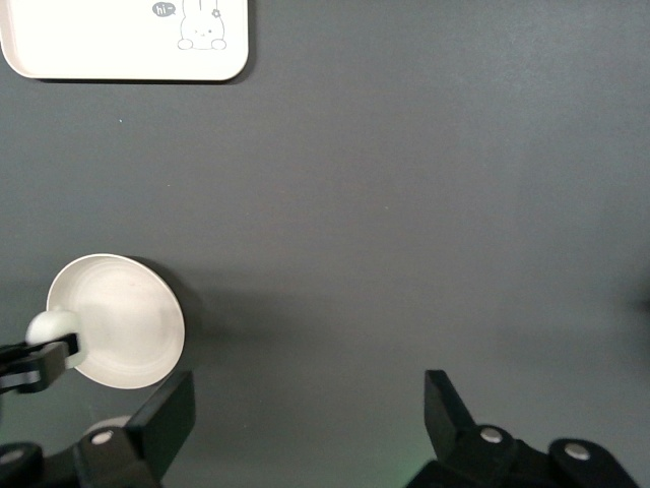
Operator: what depth is pixel 546,207 at
Use inches. Roughly is fine. Number only.
Robot: 19
Operator: What's the distance to pixel 4,232 from the camera position? Use inches. Roughly is fine. Number only.
Robot: 22
Operator: How far is pixel 237,251 from me, looking through this camera? Use inches. Roughly is fine. Number only.
Robot: 21
Operator: Compute the depth of pixel 266,268 in camera coordinates. Use inches. Roughly is fine. Number only.
Robot: 21
Operator: Estimate the true distance between pixel 433,205 and pixel 4,232. Use inches. Roughly is fine. Number only.
Robot: 23
